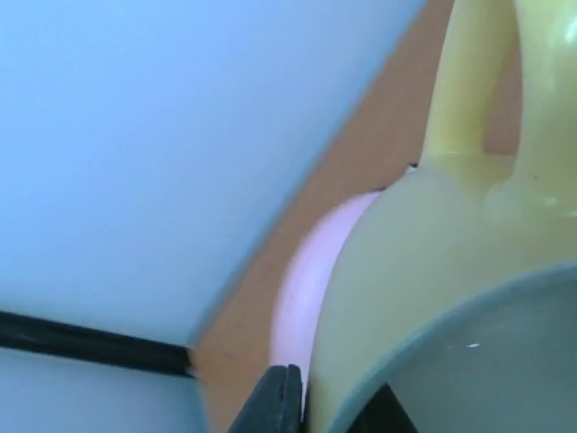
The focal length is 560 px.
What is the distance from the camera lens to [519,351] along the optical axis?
124 millimetres

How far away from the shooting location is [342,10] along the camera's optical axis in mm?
557

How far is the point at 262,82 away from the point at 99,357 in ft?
1.27

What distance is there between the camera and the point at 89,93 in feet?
1.75

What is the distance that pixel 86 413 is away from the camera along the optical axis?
627 millimetres

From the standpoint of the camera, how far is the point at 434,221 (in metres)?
0.09

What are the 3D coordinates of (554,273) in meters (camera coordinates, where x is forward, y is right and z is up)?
(0.060, 0.029, -0.006)

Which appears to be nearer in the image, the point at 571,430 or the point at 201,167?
the point at 571,430

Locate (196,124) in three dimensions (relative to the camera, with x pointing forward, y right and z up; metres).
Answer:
(0.585, -0.095, 0.097)

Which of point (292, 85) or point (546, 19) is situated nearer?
point (546, 19)

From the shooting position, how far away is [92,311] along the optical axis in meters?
0.69

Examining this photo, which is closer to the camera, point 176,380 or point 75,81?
point 75,81

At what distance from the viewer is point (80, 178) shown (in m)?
0.58

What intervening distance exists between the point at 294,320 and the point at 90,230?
27.6cm

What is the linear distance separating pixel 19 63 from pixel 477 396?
0.50 m

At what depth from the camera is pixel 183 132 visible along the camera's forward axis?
1.925 feet

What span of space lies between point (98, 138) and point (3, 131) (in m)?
0.08

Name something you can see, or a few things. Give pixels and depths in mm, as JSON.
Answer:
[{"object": "pale yellow mug", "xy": [488, 251], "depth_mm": 70}]
